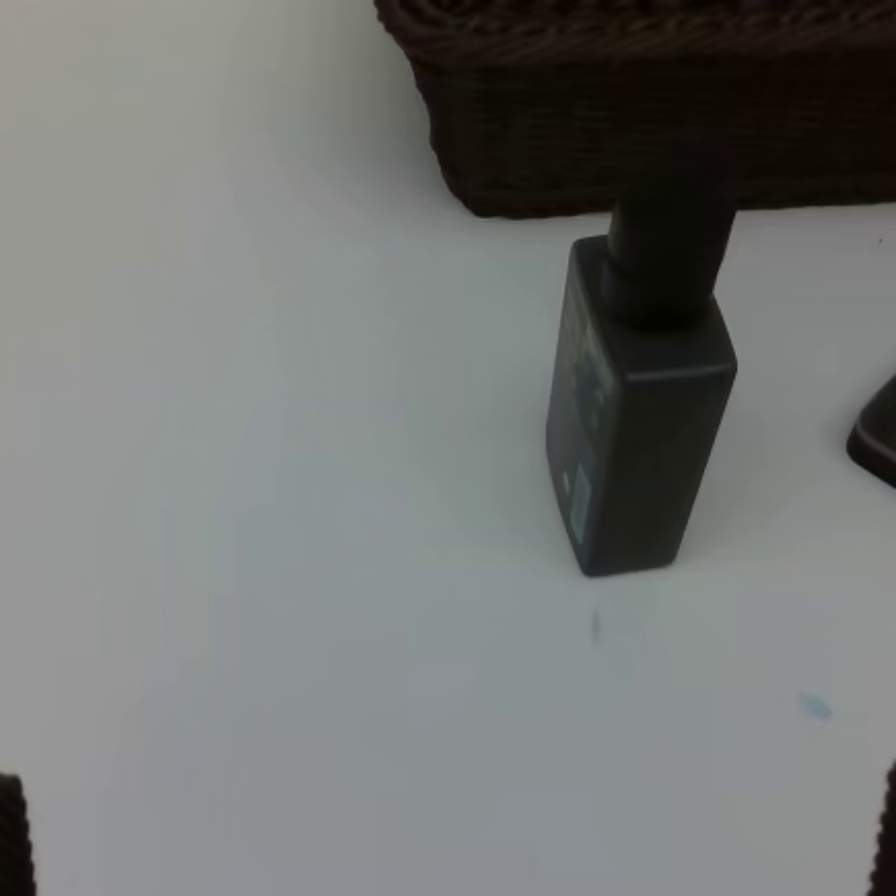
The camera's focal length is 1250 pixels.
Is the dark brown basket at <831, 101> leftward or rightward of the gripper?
right
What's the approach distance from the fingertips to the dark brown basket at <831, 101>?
~15.1 inches
